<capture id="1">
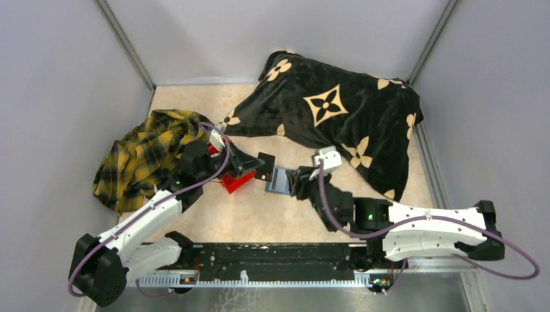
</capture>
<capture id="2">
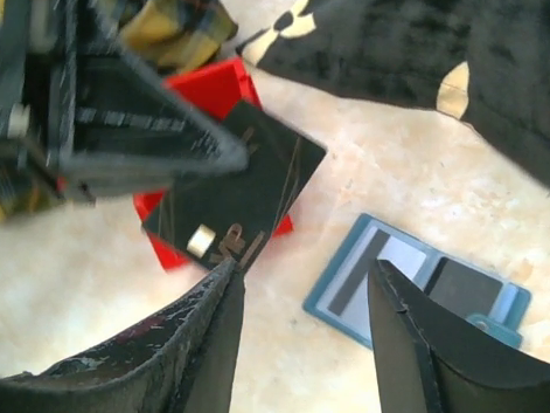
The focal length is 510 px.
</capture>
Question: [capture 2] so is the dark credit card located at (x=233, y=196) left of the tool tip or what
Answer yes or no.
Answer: Yes

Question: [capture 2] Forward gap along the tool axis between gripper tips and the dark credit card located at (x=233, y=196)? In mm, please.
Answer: 79

